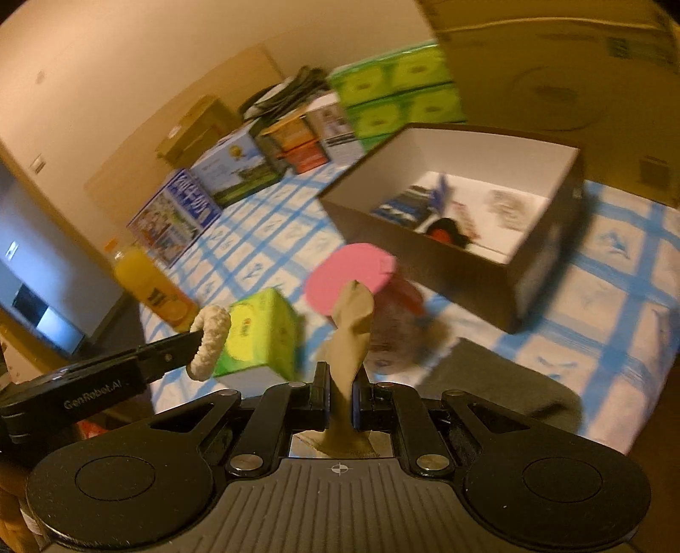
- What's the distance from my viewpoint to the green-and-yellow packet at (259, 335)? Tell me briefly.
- In this image, the depth of the green-and-yellow packet at (259, 335) is roughly 41.8 centimeters.
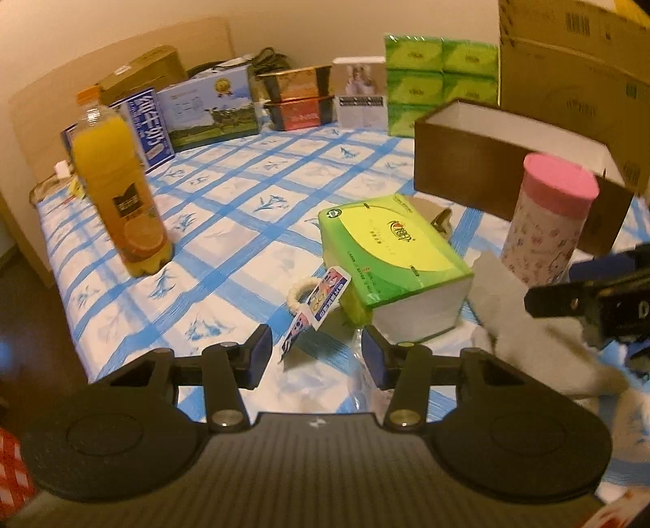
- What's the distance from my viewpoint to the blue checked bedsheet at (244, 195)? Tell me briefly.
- In this image, the depth of the blue checked bedsheet at (244, 195) is roughly 52.6 centimeters.
